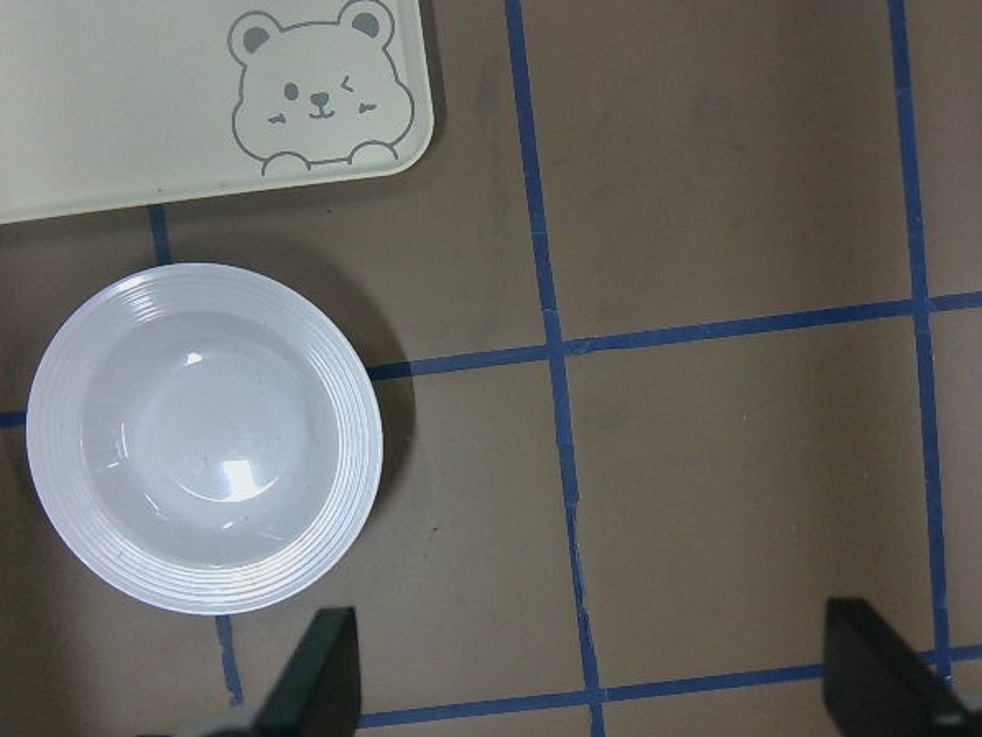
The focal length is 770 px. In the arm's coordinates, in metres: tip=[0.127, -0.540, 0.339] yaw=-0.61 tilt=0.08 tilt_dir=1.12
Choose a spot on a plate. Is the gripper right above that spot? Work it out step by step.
Plate: pixel (204, 436)
Going straight down, the gripper lands at: (557, 414)
Offset right in the picture ≈ -0.230 m
Offset up in the picture ≈ -0.008 m
Picture right, in the arm's axes = (cos(yaw), sin(yaw)) = (cos(-0.61), sin(-0.61)) = (0.820, -0.573)
Picture up, in the arm's axes = (-sin(yaw), cos(yaw)) = (0.573, 0.820)
Move = offset right × picture right + offset up × picture up = -0.230 × (0.820, -0.573) + (-0.008) × (0.573, 0.820) = (-0.193, 0.125) m
Goal = tip + move = (0.127, -0.540) + (-0.193, 0.125) = (-0.066, -0.415) m
Distance to move = √((-0.193)² + 0.125²) = 0.230 m
Lined up (within 0.02 m)? 0.230 ≥ 0.02, so no
